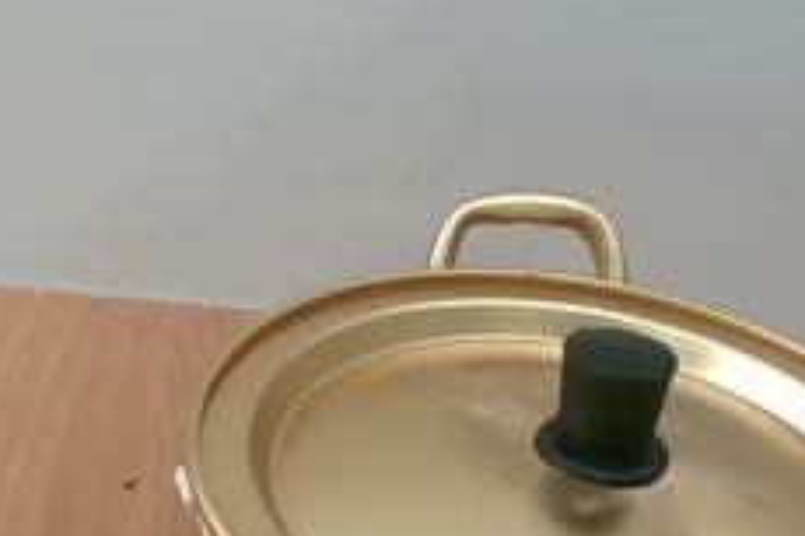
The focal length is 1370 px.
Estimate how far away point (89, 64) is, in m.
0.446
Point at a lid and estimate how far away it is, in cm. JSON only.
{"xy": [659, 516], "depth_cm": 26.9}
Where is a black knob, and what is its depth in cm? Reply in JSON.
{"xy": [600, 439], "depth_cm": 27.4}
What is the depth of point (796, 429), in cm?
31.9
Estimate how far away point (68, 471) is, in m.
0.394
